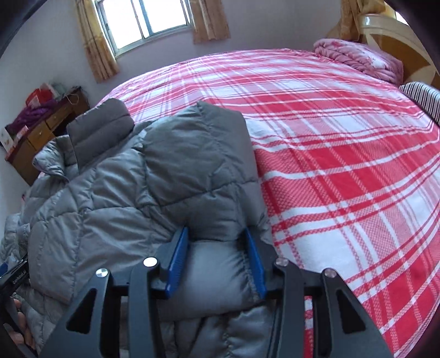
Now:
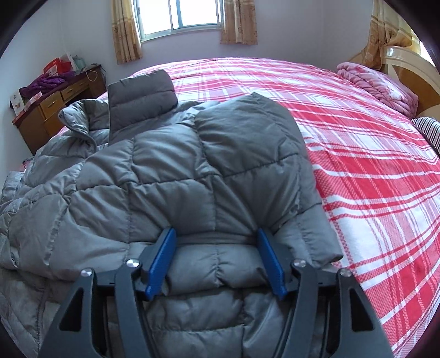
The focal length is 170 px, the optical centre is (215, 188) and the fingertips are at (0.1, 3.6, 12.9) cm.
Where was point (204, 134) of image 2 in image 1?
[147, 159]
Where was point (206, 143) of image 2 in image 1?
[148, 169]
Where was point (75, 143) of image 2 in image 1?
[55, 182]
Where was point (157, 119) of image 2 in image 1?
[116, 147]
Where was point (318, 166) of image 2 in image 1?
[275, 172]
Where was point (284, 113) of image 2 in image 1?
[229, 124]
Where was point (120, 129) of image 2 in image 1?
[86, 164]
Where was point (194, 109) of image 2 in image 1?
[145, 131]
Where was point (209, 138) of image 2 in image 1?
[150, 165]
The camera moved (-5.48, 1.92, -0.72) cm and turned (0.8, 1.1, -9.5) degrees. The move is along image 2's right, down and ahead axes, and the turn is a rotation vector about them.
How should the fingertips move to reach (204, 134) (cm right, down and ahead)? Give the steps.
Same point in image 1: (147, 159)
Lens distortion: too large to triangulate
Estimated depth ≈ 14.2 cm
Right of the camera ≈ -1.0 cm
Down from the camera ≈ -4.7 cm
Offset = (right, down, depth) - fingertips = (-1.0, -4.7, 14.2) - (0.1, 3.6, 12.9) = (-1.1, -8.3, 1.3) cm
If I closed now, would that point be between the fingertips? no
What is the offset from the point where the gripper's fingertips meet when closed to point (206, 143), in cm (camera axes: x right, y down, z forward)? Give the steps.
Same point in image 1: (148, 169)
Lens distortion: too large to triangulate
Estimated depth ≈ 13.8 cm
Right of the camera ≈ -0.7 cm
Down from the camera ≈ -3.8 cm
Offset = (right, down, depth) - fingertips = (-0.7, -3.8, 13.8) - (0.1, 3.6, 12.9) = (-0.8, -7.4, 0.9) cm
If I closed now, would that point be between the fingertips? no
